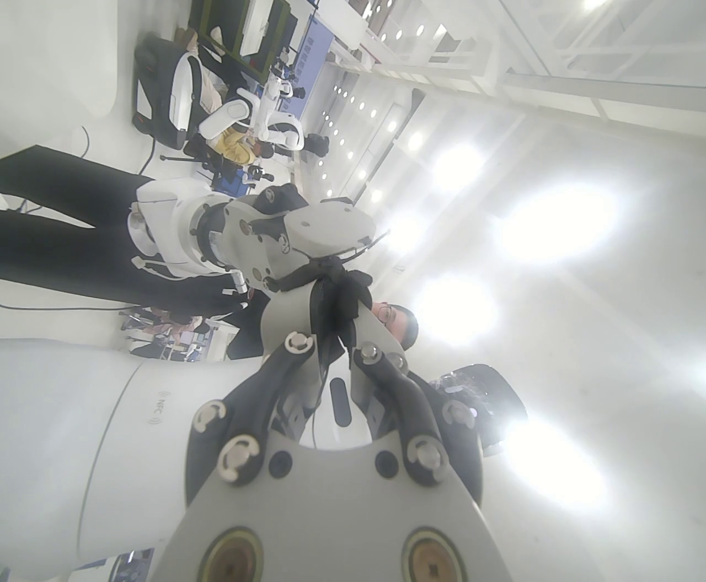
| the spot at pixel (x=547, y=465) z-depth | 1.75 m |
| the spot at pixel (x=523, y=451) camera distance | 1.91 m |
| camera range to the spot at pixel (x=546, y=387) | 2.12 m |
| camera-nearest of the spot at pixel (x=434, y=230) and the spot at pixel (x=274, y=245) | the spot at pixel (x=274, y=245) |
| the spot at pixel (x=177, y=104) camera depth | 1.76 m |
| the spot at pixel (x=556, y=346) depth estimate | 2.13 m |
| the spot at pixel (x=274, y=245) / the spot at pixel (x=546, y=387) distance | 2.81 m |
